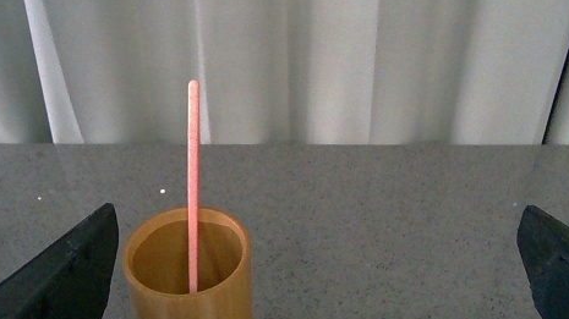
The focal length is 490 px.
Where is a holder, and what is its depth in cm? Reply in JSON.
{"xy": [189, 303], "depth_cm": 27.7}
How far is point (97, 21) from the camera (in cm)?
56.6
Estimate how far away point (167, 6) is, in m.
0.59
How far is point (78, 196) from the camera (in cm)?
55.5
